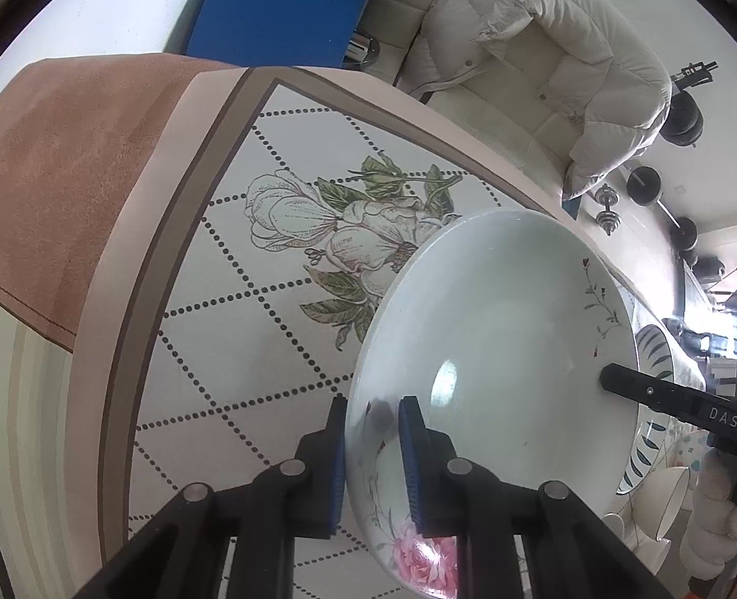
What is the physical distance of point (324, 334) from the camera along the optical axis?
16.9 centimetres

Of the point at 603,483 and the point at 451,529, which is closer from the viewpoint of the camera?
the point at 451,529

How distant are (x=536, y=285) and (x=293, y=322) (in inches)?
5.20

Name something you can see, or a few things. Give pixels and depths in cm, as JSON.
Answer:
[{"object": "white floral plate", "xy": [501, 353], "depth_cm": 14.9}]

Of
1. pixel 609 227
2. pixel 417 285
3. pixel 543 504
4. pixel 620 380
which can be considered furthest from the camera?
pixel 609 227

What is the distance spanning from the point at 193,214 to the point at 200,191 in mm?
14

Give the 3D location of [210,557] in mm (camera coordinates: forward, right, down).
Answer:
(47, -36, 56)

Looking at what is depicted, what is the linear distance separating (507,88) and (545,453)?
73.7 cm

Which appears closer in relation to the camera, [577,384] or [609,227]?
[577,384]

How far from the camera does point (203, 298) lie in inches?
6.01

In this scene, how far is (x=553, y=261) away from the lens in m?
0.157

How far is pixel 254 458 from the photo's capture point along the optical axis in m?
0.149

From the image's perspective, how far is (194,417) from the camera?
143 mm

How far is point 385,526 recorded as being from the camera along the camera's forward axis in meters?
0.104

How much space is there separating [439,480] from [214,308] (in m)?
0.136

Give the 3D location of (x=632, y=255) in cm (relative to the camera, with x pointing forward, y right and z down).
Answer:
(139.9, 154.5, -29.1)

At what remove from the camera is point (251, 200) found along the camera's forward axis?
165 millimetres

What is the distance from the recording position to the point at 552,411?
0.505 ft
